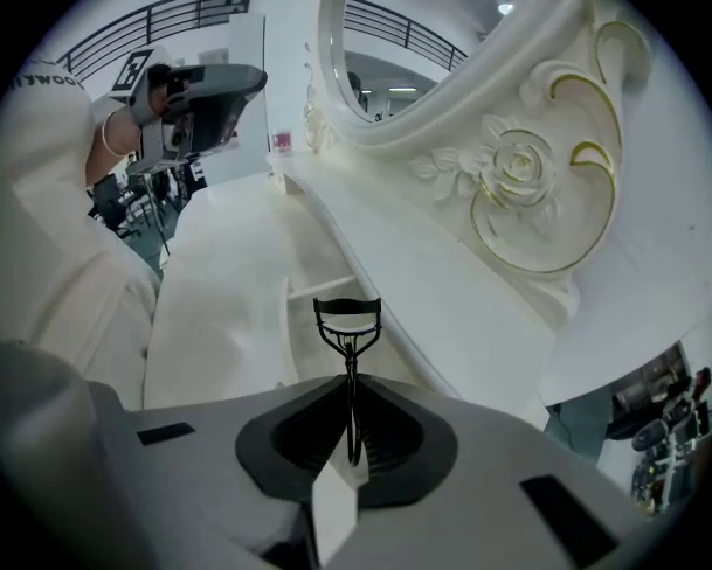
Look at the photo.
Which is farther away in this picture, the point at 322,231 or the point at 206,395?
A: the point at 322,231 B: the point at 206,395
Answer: A: the point at 322,231
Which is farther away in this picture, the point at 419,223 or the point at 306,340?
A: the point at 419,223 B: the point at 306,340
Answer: A: the point at 419,223
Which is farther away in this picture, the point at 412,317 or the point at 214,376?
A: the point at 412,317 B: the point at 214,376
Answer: B: the point at 214,376
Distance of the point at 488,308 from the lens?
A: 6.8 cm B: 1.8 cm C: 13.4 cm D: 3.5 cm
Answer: C: 13.4 cm
